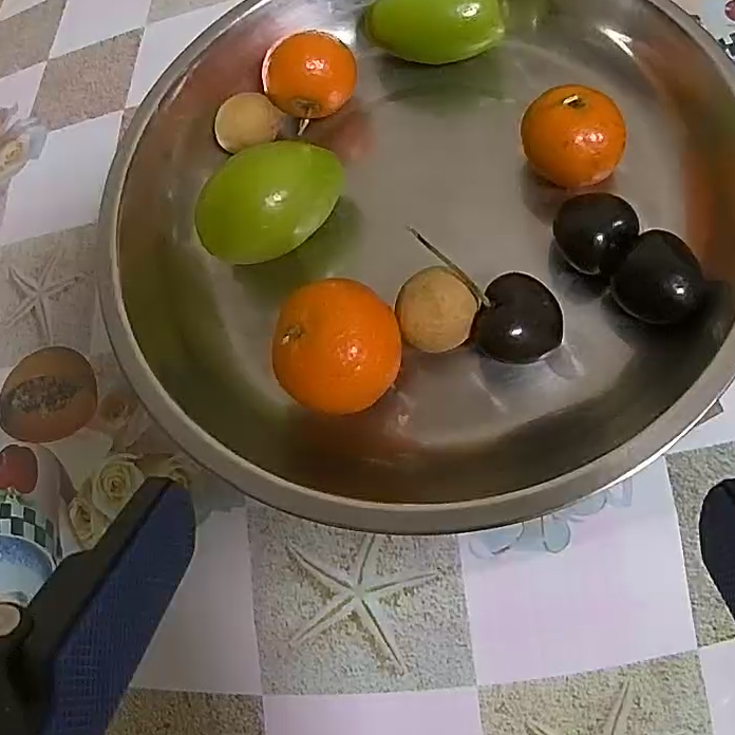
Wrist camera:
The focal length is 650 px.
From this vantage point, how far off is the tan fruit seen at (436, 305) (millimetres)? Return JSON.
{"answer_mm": 196}
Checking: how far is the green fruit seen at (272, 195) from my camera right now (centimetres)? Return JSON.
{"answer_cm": 20.5}
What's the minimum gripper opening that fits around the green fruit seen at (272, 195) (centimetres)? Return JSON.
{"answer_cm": 5.1}
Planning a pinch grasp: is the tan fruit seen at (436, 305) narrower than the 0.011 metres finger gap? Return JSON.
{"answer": false}
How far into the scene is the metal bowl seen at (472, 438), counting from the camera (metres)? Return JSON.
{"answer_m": 0.199}
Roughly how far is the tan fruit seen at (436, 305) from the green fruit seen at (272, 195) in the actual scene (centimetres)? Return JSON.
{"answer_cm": 6.5}
